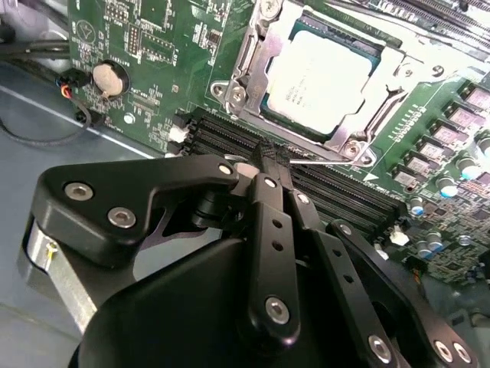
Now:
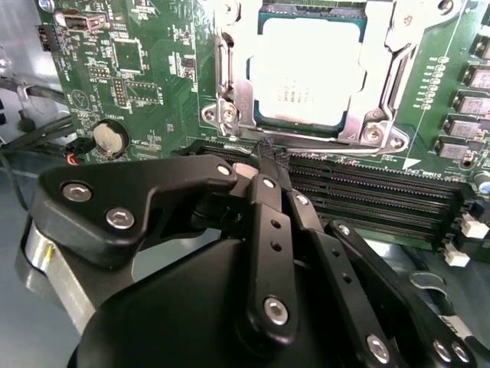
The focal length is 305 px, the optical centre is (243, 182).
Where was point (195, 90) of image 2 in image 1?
[211, 64]
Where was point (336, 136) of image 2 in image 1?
[322, 142]
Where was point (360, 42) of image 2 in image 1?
[369, 76]
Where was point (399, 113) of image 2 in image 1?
[376, 139]
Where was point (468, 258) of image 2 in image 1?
[387, 257]
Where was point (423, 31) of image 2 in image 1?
[416, 84]
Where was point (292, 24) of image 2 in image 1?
[320, 42]
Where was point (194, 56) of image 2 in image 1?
[220, 33]
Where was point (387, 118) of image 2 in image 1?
[366, 140]
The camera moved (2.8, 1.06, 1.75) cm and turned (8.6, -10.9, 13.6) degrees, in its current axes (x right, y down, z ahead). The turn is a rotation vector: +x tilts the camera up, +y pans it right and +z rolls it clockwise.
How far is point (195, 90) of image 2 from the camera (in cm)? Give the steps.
In image 1: (211, 64)
Lens distortion: small
Without the rotation = (211, 64) rotated by (-8.6, 10.9, -13.6) degrees = (249, 118)
Disparity in x = 249 - 195 = 54 px
Pixels from centre = 249 - 243 = 6 px
Depth = (focal length × move right - pixels from centre × move ahead) / disparity = (305 × 2.8 - 6 × 1.75) / 54 = (854 - 10.5) / 54 = 843.5 / 54 = 15.6 cm
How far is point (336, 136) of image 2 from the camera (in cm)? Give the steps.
In image 1: (322, 142)
Lens distortion: small
Without the rotation = (322, 142) rotated by (-8.6, 10.9, -13.6) degrees = (379, 161)
Disparity in x = 379 - 336 = 43 px
Pixels from centre = 379 - 243 = 136 px
Depth = (focal length × move right - pixels from centre × move ahead) / disparity = (305 × 2.8 - 136 × 1.75) / 43 = (854 - 238) / 43 = 616 / 43 = 14.3 cm
